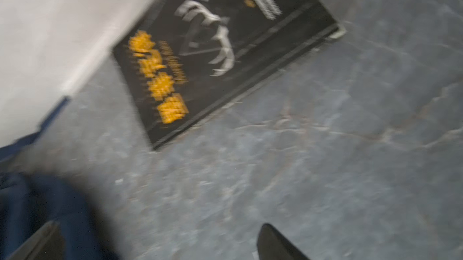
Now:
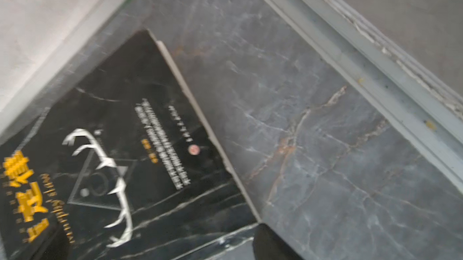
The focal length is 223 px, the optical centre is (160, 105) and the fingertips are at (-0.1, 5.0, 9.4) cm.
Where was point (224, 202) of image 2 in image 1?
[309, 17]
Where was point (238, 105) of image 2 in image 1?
out of view
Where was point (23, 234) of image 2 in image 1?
[144, 86]
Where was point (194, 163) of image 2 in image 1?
out of view
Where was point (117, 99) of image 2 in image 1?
out of view
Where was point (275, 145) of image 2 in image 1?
out of view
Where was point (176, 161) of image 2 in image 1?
out of view
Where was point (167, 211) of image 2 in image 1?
[261, 38]
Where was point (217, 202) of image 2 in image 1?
[303, 19]
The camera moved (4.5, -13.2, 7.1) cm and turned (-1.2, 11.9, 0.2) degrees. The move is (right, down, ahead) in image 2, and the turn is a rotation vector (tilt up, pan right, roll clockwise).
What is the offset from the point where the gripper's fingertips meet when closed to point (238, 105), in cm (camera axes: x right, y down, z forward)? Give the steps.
Same point in image 1: out of view, so can't triangulate
Estimated depth: about 15.9 cm
Right of the camera = (x - centre x) * depth / focal length = (238 - 160) * 15.9 / 223 = 5.6 cm
Down from the camera = (y - centre y) * depth / focal length = (105 - 105) * 15.9 / 223 = 0.0 cm
From the fingertips = (right, down, depth) - fingertips = (5.6, 0.0, 15.9) - (-0.1, 5.0, 9.4) = (5.7, -5.0, 6.5) cm
If I closed now, would that point be between the fingertips? no
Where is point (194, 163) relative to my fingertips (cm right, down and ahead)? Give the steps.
Same point in image 1: out of view, so can't triangulate
Estimated depth: about 14.5 cm
Right of the camera: about 2.2 cm
Down from the camera: about 3.5 cm
From the fingertips = (right, down, depth) - fingertips = (2.2, 3.5, 14.5) - (-0.1, 5.0, 9.4) = (2.3, -1.5, 5.1) cm
If I closed now, would that point be between the fingertips? no
